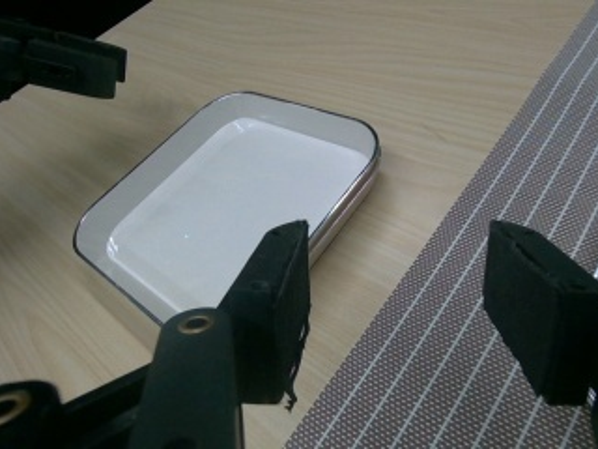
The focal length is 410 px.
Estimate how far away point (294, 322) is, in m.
0.081
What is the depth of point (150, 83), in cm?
38.5
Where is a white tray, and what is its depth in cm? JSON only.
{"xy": [268, 163], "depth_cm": 27.0}
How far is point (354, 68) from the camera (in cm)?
32.1
